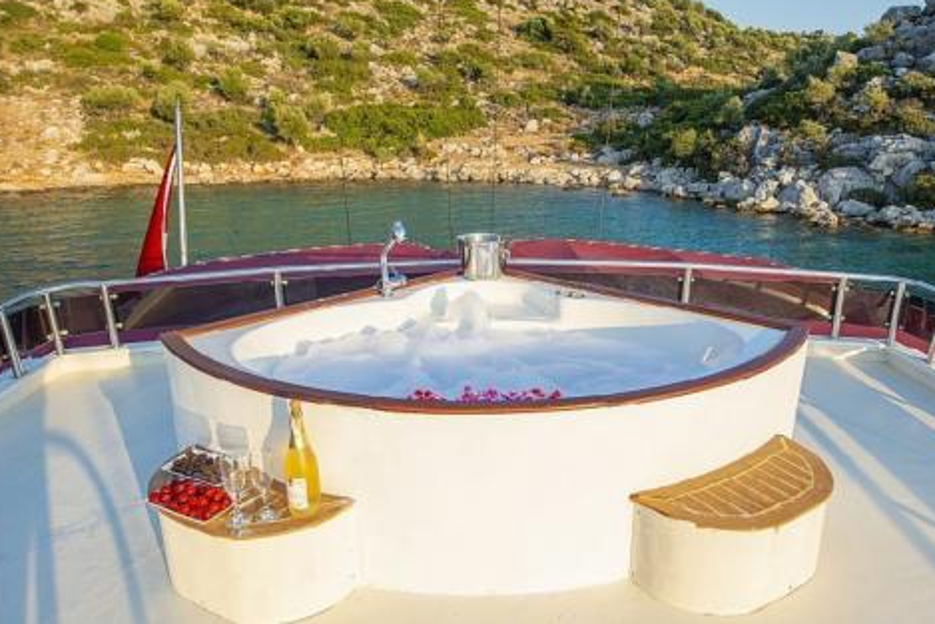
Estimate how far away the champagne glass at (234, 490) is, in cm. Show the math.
Edges: (230, 456), (240, 535)
True size ≈ 26.3 cm
Size in pixels = sqrt((240 - 230)^2 + (535 - 456)^2) = 80 px
Focal length ≈ 710 px
Distance from the camera = focal length * true size / size in pixels = 710 * 26.3 / 80 = 233.4 cm
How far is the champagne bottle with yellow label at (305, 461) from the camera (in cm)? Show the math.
Edges: (290, 401), (307, 509)
True size ≈ 35.5 cm
Size in pixels = sqrt((307 - 290)^2 + (509 - 401)^2) = 109 px
Distance from the camera = focal length * true size / size in pixels = 710 * 35.5 / 109 = 231.2 cm
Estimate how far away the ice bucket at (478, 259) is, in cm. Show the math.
Edges: (480, 232), (480, 279)
True size ≈ 25.2 cm
Size in pixels = 279 - 232 = 47 px
Distance from the camera = focal length * true size / size in pixels = 710 * 25.2 / 47 = 380.7 cm
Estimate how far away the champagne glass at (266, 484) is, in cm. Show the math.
Edges: (254, 456), (270, 522)
True size ≈ 23.4 cm
Size in pixels = sqrt((270 - 254)^2 + (522 - 456)^2) = 68 px
Distance from the camera = focal length * true size / size in pixels = 710 * 23.4 / 68 = 244.3 cm
